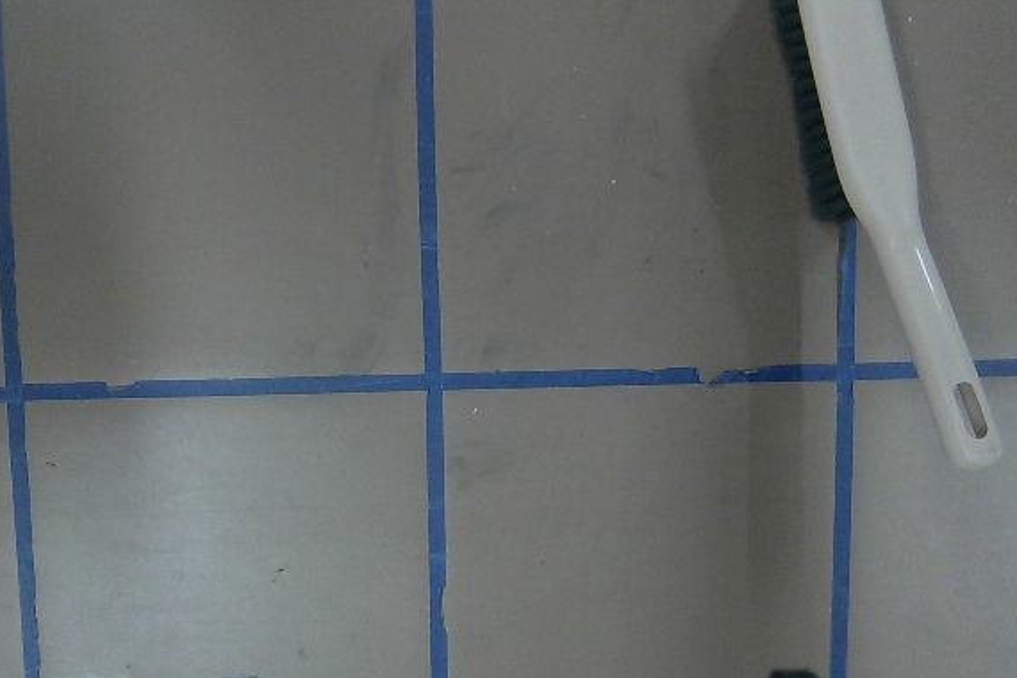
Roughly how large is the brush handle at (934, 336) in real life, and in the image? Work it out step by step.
Physical span ≈ 12.2 cm
Edges: (897, 231), (981, 466)
Span in the image = √((981 − 897)² + (466 − 231)²) = 250 px
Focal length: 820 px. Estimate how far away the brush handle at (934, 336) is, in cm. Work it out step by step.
Distance from the camera = focal length × physical span ÷ span in the image = 820 × 12.2 ÷ 250 = 40.0 cm
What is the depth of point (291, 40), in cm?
46.2
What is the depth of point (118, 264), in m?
0.474
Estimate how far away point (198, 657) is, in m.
0.496
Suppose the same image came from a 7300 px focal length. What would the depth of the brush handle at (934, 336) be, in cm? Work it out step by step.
Distance from the camera = focal length × physical span ÷ span in the image = 7300 × 12.2 ÷ 250 = 356.2 cm
